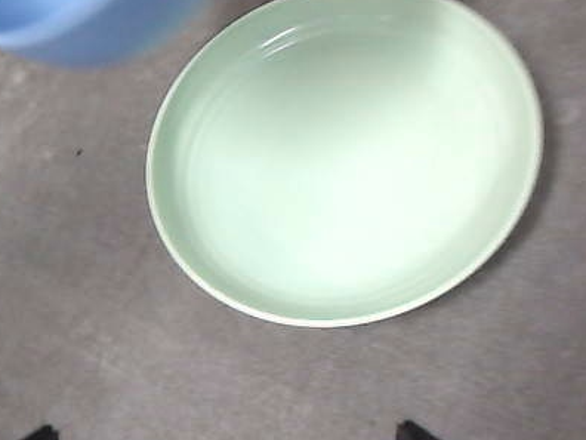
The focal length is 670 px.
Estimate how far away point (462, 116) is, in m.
0.35
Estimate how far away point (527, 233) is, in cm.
33.1
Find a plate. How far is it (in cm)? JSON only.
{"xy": [348, 154], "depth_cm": 36.6}
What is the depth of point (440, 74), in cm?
36.3
